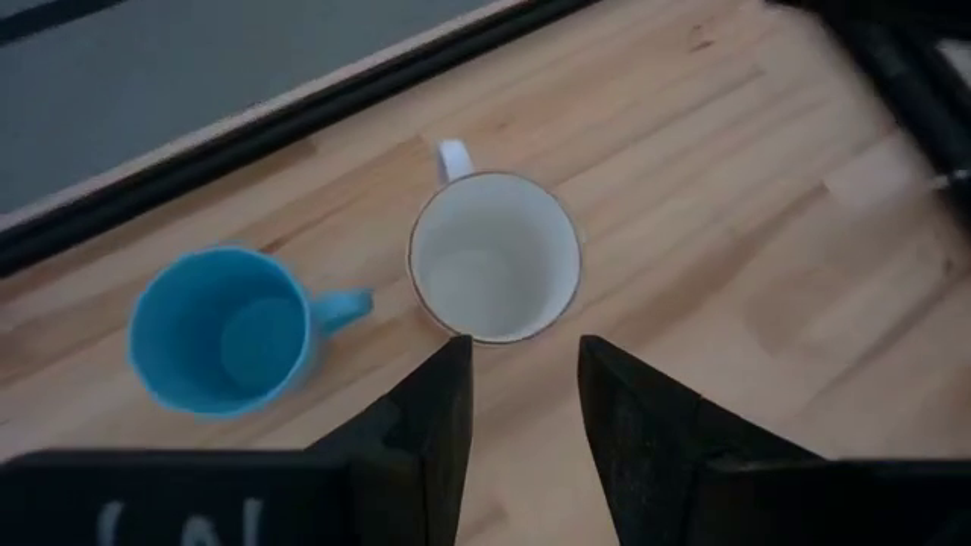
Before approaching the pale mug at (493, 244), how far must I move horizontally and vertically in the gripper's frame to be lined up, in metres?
left by 0.01 / down by 0.02
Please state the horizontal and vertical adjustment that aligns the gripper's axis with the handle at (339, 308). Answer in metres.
left by 0.09 / down by 0.05
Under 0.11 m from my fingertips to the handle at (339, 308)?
Nope
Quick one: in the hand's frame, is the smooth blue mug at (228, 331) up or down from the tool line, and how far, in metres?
down by 0.09
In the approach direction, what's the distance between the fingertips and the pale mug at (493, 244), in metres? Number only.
0.17
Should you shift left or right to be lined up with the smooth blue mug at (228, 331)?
left
